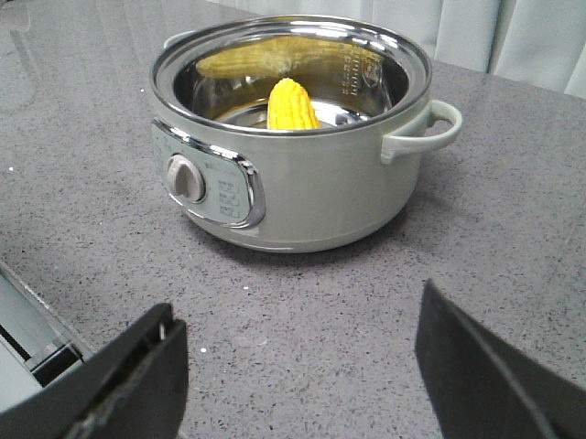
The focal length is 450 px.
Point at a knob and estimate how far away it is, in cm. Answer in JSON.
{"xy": [184, 177], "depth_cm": 35.1}
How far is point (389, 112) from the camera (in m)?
0.324
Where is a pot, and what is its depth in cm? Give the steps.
Location: (284, 191)
Opposite edges: (153, 136), (459, 130)
Apparent size = √((459 - 153)² + (136 - 130)²) = 306 px
Physical size ≈ 23.7 cm
Distance from the camera = focal length · physical size / apparent size = 450 · 23.7 / 306 = 34.9 cm
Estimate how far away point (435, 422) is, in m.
0.292
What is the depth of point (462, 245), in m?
0.412
